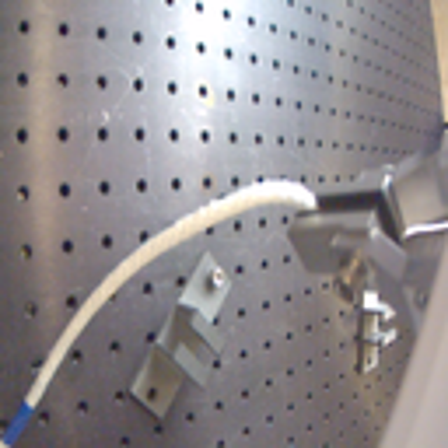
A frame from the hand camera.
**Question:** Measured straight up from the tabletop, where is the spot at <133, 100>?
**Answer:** Its height is 0.000 m.

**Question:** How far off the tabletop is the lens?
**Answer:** It's 0.217 m up.

